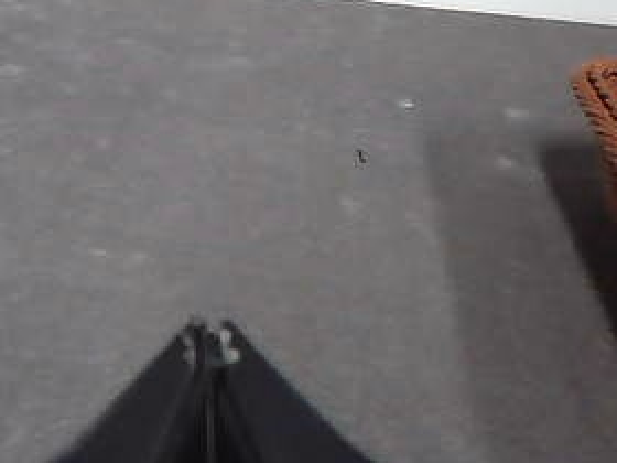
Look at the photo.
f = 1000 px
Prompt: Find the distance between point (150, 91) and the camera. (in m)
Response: 0.569 metres

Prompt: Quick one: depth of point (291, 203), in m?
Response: 0.474 metres

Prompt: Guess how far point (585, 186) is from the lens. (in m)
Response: 0.527 metres

